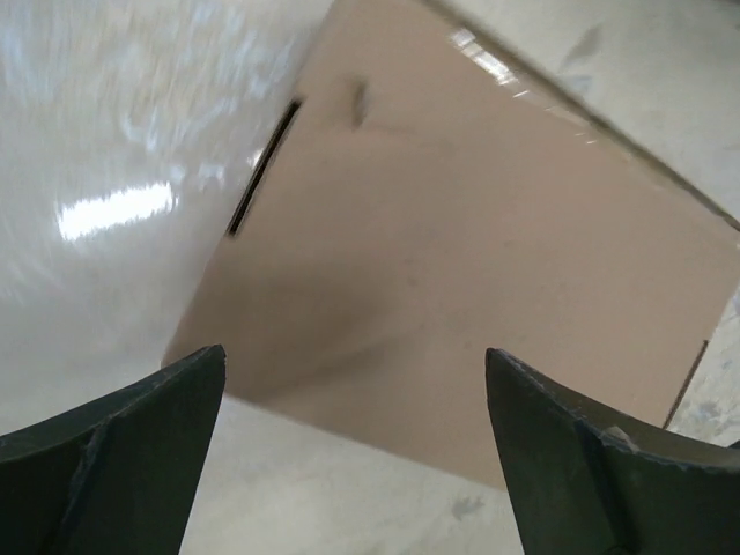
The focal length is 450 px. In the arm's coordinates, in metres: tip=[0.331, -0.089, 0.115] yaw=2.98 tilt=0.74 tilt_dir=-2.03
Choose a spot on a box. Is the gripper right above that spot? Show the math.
Box: pixel (430, 219)
Spot straight below the gripper: (329, 324)
Gap right in the image ≈ 0.045 m
Gap up in the image ≈ 0.044 m
Image right, in the arm's axes = (cos(yaw), sin(yaw)) = (cos(2.98), sin(2.98)) = (-0.987, 0.161)
Image up, in the arm's axes = (-sin(yaw), cos(yaw)) = (-0.161, -0.987)
Move = gap right · image right + gap up · image up = 0.045 · (-0.987, 0.161) + 0.044 · (-0.161, -0.987) = (-0.051, -0.036) m
New position = tip + move = (0.331, -0.089) + (-0.051, -0.036) = (0.280, -0.125) m
Length of the move = √((-0.051)² + (-0.036)²) = 0.062 m
Lined up (within 0.02 m)? 0.062 ≥ 0.02, so no
